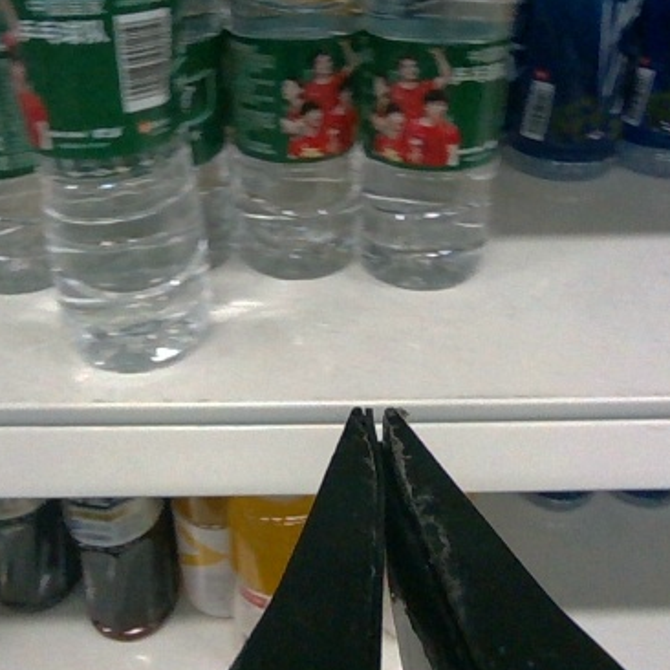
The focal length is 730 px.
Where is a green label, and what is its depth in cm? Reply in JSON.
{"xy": [94, 44], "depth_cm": 22.5}
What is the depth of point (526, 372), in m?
0.298
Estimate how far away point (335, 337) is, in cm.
31.9
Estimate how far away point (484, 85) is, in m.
0.300
